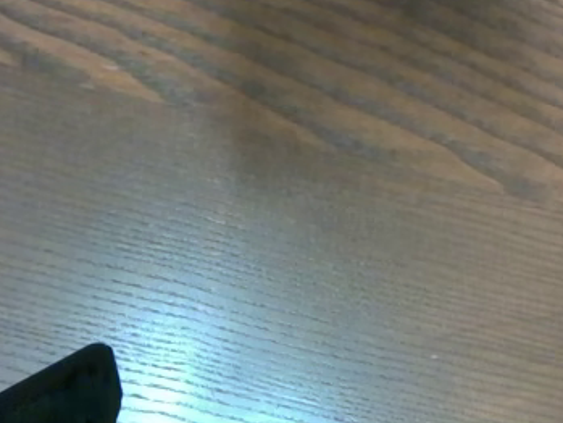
Estimate the camera's range to the surface at x=402, y=396. (in mm) Answer in JSON.
Answer:
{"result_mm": 246}
Compute the depth of the surface at x=446, y=18 in camera coordinates. (in mm) Answer in JSON.
Answer:
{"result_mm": 233}
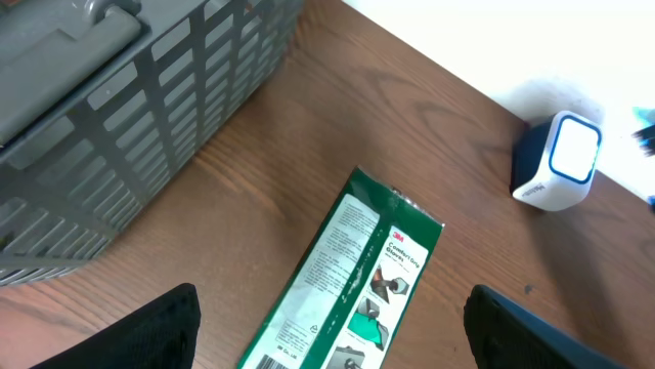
Estimate the camera's range to the surface at x=422, y=251. (in mm) Answer in JSON.
Answer:
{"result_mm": 423}
Compute the depth of the surface at x=12, y=257 in camera coordinates. (in mm) Answer in JSON.
Answer:
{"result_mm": 168}
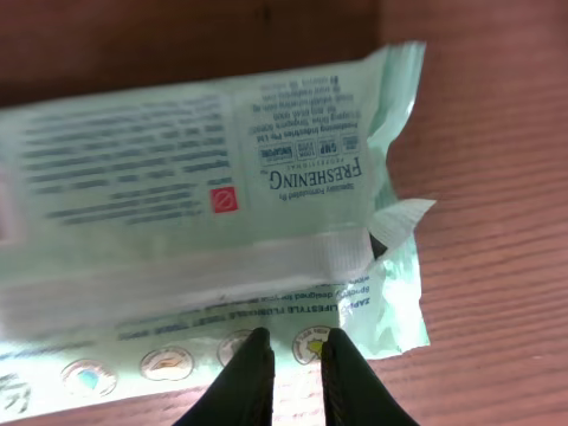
Estimate the camera's range to the surface at x=456, y=329. (in mm) Answer in JSON.
Answer:
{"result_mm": 128}
Compute the depth of the surface at x=402, y=33 in camera coordinates. (in mm) Answer in JSON.
Answer:
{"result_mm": 101}
